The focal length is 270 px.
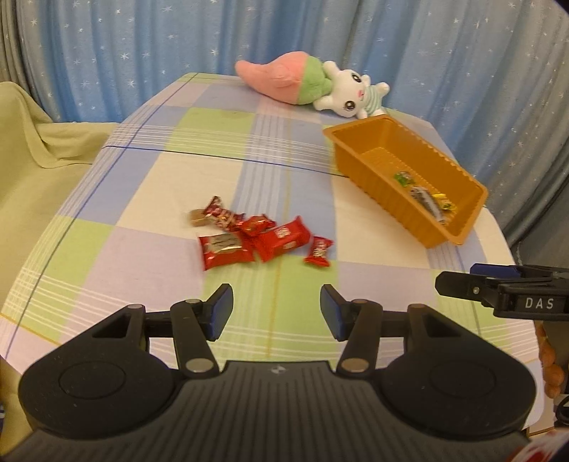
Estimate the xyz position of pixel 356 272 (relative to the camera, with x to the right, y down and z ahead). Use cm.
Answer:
(9.8, 5.8, 31.6)

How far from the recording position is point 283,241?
301 mm

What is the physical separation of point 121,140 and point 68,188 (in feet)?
1.972

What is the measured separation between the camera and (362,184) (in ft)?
1.351

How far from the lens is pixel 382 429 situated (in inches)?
1.51

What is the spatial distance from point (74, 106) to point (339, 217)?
3.848 feet

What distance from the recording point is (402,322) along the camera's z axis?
3.38 inches

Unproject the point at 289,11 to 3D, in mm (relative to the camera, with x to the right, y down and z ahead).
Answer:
(37, -668, 631)

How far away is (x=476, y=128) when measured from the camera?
76.0 cm

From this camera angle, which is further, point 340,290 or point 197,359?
point 340,290

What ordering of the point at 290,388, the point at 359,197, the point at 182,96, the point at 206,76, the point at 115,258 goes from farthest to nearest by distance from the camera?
the point at 206,76, the point at 182,96, the point at 359,197, the point at 115,258, the point at 290,388

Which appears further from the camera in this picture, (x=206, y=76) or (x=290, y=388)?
(x=206, y=76)

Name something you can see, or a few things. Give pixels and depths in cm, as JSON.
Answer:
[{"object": "checked pastel tablecloth", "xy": [149, 185], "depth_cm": 36.4}]

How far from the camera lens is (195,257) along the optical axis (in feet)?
0.983

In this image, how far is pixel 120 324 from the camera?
0.256 ft

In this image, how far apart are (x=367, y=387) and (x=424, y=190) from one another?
44.3cm

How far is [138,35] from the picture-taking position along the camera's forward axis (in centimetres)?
62.3

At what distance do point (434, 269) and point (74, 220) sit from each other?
0.524m
